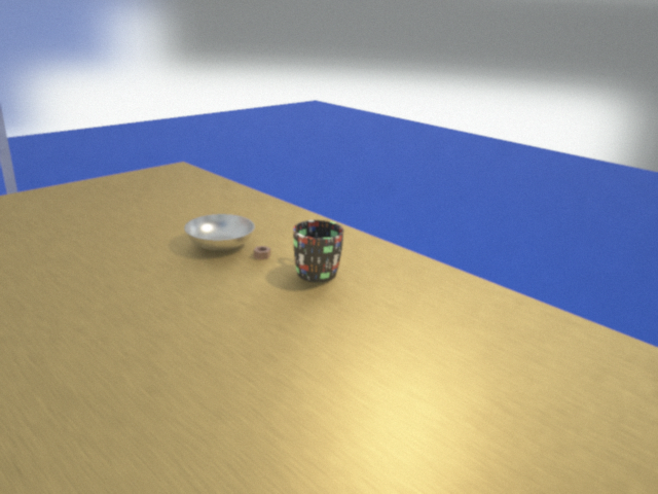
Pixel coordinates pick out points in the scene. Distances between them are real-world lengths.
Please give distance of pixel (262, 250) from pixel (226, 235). About 124mm.
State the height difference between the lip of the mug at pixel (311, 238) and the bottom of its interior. About 94mm.
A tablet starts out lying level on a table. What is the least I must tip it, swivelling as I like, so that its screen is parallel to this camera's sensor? About 66°.
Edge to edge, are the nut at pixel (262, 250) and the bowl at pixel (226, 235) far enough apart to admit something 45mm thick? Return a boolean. False
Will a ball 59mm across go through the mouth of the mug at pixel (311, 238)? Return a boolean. True
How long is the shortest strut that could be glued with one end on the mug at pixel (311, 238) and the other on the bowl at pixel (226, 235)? About 98mm.
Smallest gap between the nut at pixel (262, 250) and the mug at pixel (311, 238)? About 55mm.
